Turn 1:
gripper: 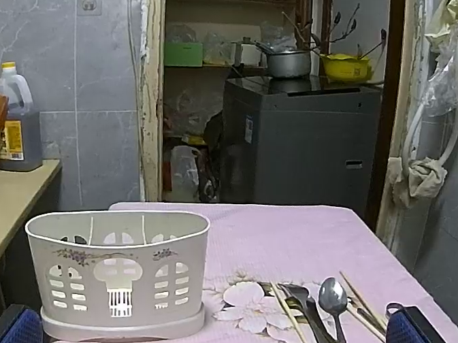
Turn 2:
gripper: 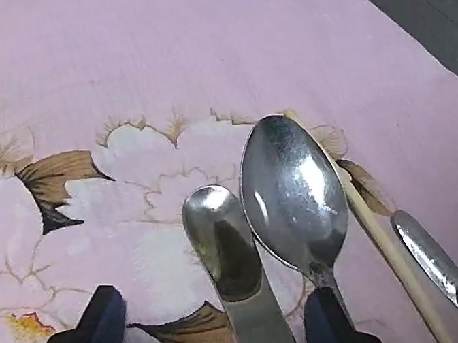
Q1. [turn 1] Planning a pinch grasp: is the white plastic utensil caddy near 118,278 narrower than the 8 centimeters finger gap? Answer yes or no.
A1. No.

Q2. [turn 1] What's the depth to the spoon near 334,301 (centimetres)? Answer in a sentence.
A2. I'd estimate 48.3 centimeters.

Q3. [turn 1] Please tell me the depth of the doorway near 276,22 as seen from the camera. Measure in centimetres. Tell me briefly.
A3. Roughly 220.1 centimeters.

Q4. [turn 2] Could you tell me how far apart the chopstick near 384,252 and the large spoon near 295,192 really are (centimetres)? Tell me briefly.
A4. Around 4.0 centimeters.

